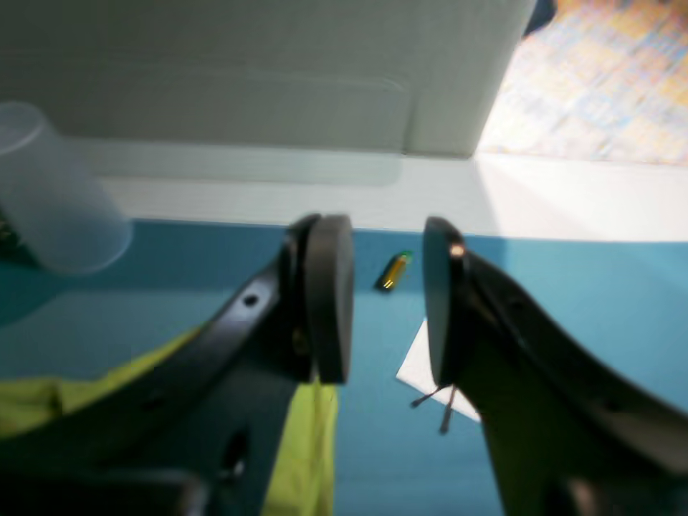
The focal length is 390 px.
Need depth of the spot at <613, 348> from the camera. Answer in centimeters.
Approximately 37.8 cm.
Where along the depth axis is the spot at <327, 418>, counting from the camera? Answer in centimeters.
The camera is 32.1 cm from the spot at <327, 418>.
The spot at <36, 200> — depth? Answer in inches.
Close to 13.3 in.
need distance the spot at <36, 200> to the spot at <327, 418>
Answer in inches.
11.4 in or so.
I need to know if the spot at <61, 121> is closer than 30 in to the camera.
Yes.
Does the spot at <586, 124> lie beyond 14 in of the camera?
Yes.
